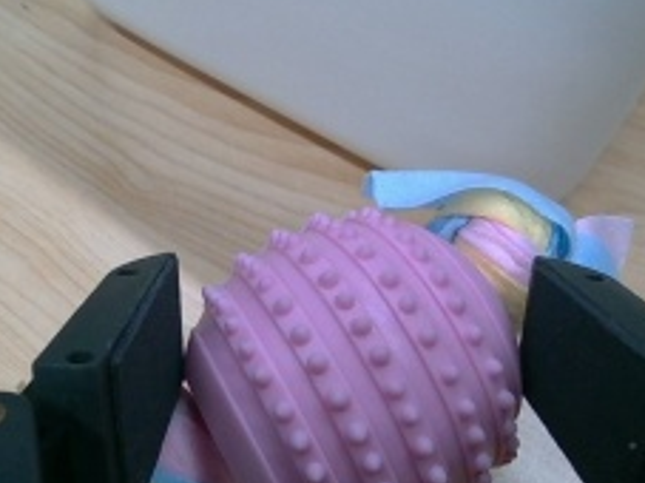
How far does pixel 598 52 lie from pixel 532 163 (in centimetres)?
4.3

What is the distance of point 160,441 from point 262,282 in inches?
1.08

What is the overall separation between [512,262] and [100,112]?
0.691 feet

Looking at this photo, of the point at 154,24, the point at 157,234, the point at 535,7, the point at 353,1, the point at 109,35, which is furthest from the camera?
the point at 109,35

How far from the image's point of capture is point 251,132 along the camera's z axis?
0.260m

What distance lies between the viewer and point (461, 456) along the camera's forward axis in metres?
0.089

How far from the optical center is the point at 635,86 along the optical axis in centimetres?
17.4

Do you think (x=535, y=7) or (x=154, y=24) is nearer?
(x=535, y=7)

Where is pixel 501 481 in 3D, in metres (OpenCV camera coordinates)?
(0.053, 0.071, 0.179)

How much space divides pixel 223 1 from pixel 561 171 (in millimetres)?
131

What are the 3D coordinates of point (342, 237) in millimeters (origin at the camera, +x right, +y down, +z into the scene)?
(3, -1, 98)

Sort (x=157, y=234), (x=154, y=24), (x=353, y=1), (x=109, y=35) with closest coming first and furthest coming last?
(x=353, y=1) → (x=157, y=234) → (x=154, y=24) → (x=109, y=35)

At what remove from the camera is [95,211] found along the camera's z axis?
235 millimetres

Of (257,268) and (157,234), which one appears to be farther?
(157,234)

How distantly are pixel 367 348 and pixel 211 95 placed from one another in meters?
0.210

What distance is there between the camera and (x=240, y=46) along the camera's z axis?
0.237m

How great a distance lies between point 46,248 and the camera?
22.5 cm

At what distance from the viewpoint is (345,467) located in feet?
0.278

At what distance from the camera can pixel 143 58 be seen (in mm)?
286

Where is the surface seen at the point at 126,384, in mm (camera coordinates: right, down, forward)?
(-23, 17, 72)

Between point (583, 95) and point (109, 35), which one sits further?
point (109, 35)

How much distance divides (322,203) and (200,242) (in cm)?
4.9

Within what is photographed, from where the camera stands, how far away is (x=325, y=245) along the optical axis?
97 mm
